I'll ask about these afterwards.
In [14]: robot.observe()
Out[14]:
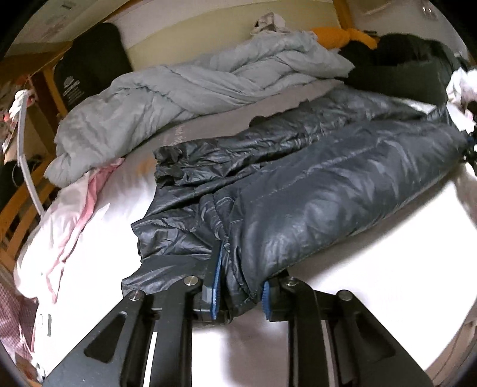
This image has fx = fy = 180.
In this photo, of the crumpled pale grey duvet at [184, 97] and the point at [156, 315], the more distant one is the crumpled pale grey duvet at [184, 97].
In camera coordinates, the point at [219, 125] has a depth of 21 in.
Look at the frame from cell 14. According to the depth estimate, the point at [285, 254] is 4 in from the camera.
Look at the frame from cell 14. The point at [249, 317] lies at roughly 5 in from the camera.
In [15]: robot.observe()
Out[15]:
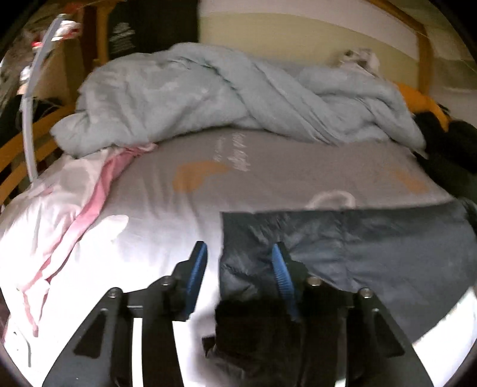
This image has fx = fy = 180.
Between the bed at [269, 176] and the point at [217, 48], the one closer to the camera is the bed at [269, 176].
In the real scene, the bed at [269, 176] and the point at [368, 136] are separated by 19 in, point to point.
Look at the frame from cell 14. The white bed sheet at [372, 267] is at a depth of 5 in.
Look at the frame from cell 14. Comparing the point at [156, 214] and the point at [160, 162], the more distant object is the point at [160, 162].
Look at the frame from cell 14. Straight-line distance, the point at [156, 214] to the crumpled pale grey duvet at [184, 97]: 24 in.
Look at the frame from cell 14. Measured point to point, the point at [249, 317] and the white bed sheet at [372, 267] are 5 in apart.
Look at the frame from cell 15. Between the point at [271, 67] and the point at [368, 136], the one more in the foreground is the point at [271, 67].
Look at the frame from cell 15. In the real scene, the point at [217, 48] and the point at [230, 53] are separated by 2 in, point to point.
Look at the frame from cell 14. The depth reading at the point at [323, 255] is 6 in.
